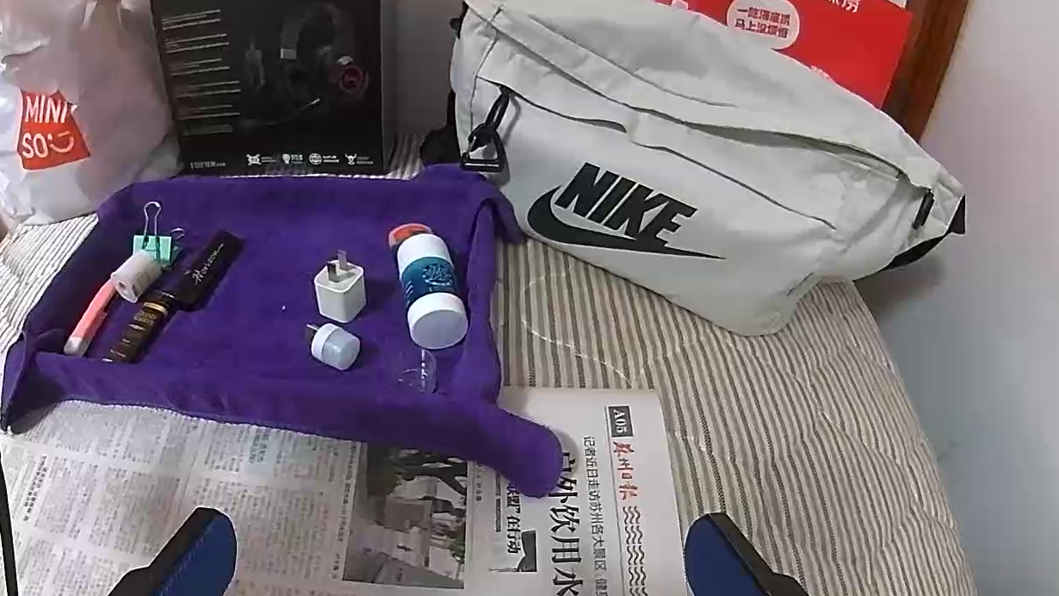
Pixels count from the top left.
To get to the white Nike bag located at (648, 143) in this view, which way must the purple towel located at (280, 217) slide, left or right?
right
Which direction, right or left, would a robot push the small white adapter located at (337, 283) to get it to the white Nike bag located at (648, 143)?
right
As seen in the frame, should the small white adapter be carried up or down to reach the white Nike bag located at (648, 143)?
up
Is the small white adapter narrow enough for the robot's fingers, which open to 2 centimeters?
no
